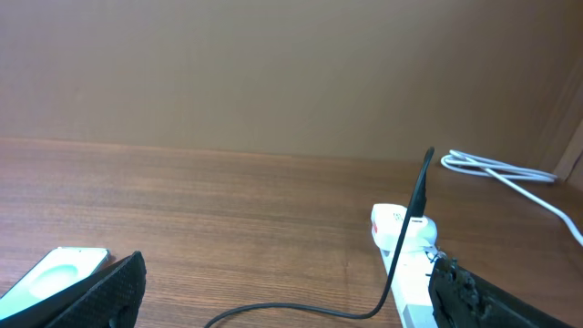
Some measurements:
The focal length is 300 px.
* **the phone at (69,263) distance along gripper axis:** 17.4 centimeters
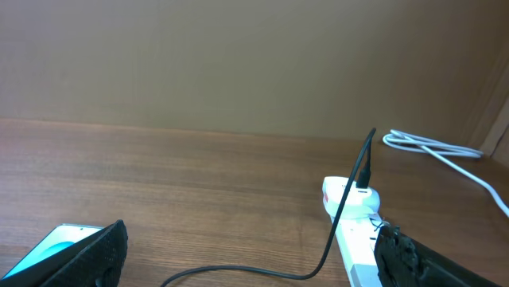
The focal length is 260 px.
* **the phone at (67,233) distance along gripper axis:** 16.6 centimeters
